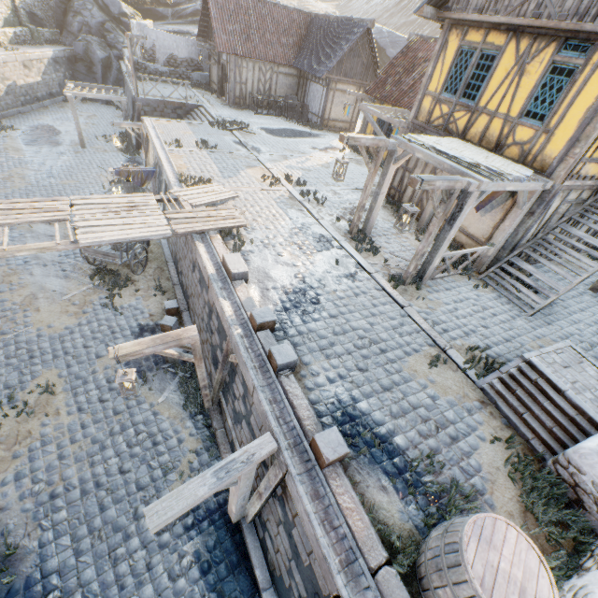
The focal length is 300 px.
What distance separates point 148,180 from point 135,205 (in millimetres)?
4089

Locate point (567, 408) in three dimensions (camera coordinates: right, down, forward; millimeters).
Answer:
(4780, 1954, 5320)

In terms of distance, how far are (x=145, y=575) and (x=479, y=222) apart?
491 inches

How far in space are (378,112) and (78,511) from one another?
16083 millimetres

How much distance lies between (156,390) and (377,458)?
247 inches

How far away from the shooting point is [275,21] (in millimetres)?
20969

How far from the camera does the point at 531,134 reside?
8.23 m

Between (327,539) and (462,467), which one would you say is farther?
(462,467)

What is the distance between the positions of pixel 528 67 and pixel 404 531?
1121 centimetres

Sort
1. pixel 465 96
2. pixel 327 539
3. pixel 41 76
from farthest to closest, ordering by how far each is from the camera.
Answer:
pixel 41 76, pixel 465 96, pixel 327 539

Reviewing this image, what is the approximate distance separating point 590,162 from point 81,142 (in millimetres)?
25055

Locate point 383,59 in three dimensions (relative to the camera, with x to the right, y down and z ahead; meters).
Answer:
(9.31, -26.38, 32.91)

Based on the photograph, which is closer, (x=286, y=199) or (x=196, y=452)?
(x=196, y=452)

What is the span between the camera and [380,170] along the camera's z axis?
53.9ft

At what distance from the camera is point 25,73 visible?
21.9 meters

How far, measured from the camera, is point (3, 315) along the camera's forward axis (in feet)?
29.6

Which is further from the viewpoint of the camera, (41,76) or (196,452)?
(41,76)

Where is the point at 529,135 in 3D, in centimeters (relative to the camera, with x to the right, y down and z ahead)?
(637, -451, 827)

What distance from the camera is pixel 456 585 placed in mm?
2994

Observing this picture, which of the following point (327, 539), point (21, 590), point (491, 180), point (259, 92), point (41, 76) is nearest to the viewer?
point (327, 539)

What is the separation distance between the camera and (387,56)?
107 ft

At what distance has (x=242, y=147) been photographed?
49.5 ft

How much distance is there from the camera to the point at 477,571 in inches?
115
